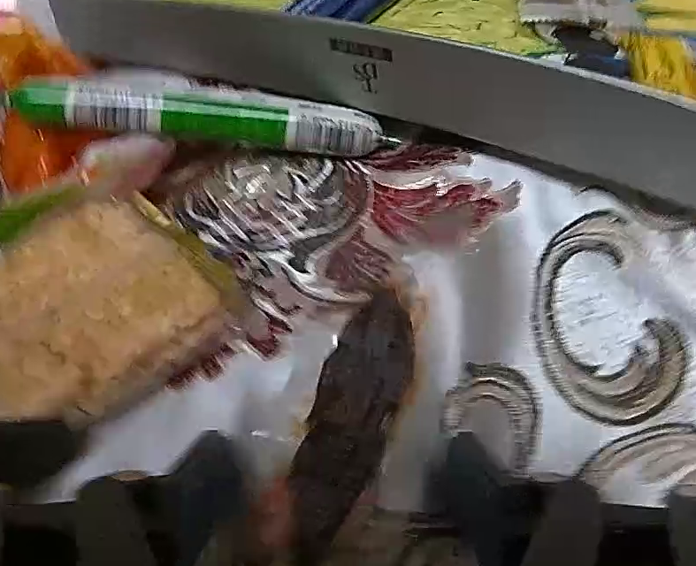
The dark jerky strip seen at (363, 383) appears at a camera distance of 16.9 centimeters.
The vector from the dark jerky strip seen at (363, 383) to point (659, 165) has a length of 10.9 centimeters.
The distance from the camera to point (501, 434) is 15.5 centimeters.
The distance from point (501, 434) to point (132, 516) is 10.0 centimeters.
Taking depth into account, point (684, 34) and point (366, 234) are 17.7 centimeters apart.
